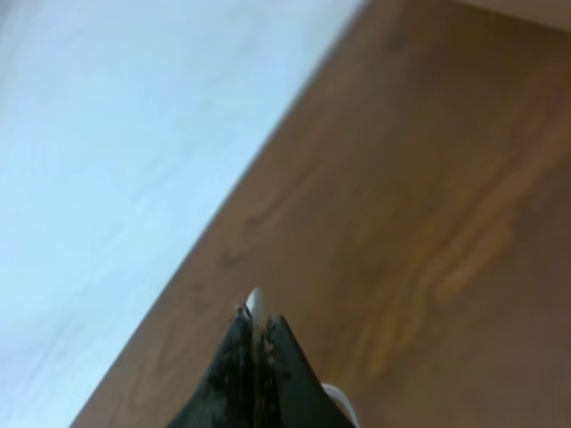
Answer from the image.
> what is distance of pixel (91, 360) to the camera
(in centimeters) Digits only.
69.6
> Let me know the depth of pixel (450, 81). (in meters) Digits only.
0.445
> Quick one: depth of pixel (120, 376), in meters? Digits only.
0.707
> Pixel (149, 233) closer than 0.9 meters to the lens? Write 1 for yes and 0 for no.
1
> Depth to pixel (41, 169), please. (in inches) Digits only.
17.5
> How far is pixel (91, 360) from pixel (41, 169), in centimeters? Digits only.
42.3
